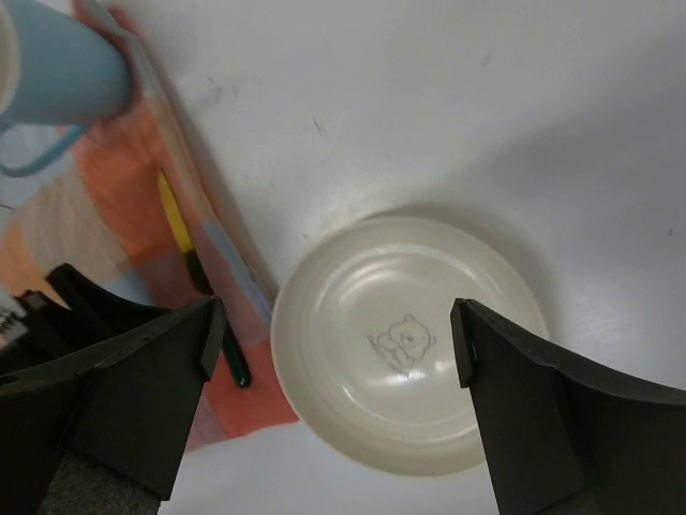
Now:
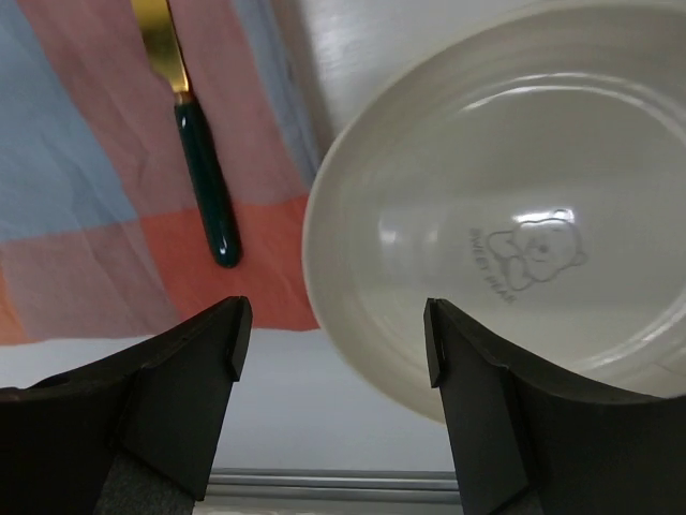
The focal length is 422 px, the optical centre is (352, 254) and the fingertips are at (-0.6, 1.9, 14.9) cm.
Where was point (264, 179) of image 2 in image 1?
[252, 332]
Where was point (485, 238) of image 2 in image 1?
[376, 339]
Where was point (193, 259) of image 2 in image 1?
[226, 388]
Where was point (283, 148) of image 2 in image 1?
[256, 314]
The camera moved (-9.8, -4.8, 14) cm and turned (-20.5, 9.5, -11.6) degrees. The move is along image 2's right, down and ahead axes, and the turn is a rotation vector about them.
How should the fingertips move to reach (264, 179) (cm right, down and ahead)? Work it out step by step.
In image 1: (252, 332)
Lens distortion: small
Without the rotation = (252, 332) rotated by (20.5, -9.5, 11.6) degrees = (174, 149)
Parallax in x = 174 - 264 = -90 px
Pixels from centre = 174 - 352 = -178 px
Depth = (focal length · move right - pixels from centre · move ahead) / parallax = (422 · (-9.8) - (-178) · 14) / (-90) = (-4135.6 - (-2492)) / (-90) = -1643.6 / (-90) = 18.3 cm
Right of the camera = (x - centre x) · depth / focal length = (264 - 352) · 18.3 / 422 = -3.8 cm
Down from the camera = (y - centre y) · depth / focal length = (179 - 254) · 18.3 / 422 = -3.3 cm
Offset = (right, down, depth) - fingertips = (-3.8, -3.3, 18.3) - (-0.6, 1.9, 14.9) = (-3.2, -5.2, 3.4) cm
Is that point where the fingertips would close? no
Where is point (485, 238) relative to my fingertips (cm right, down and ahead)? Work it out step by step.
In image 1: (376, 339)
Lens distortion: small
Without the rotation = (376, 339) rotated by (20.5, -9.5, 11.6) degrees = (303, 183)
Parallax in x = 303 - 485 = -182 px
Pixels from centre = 303 - 352 = -49 px
Depth = (focal length · move right - pixels from centre · move ahead) / parallax = (422 · (-9.8) - (-49) · 14) / (-182) = (-4135.6 - (-686)) / (-182) = -3449.6 / (-182) = 19.0 cm
Right of the camera = (x - centre x) · depth / focal length = (485 - 352) · 19.0 / 422 = 6.0 cm
Down from the camera = (y - centre y) · depth / focal length = (238 - 254) · 19.0 / 422 = -0.7 cm
Offset = (right, down, depth) - fingertips = (6.0, -0.7, 19.0) - (-0.6, 1.9, 14.9) = (6.6, -2.6, 4.1) cm
Is that point where the fingertips would close? no
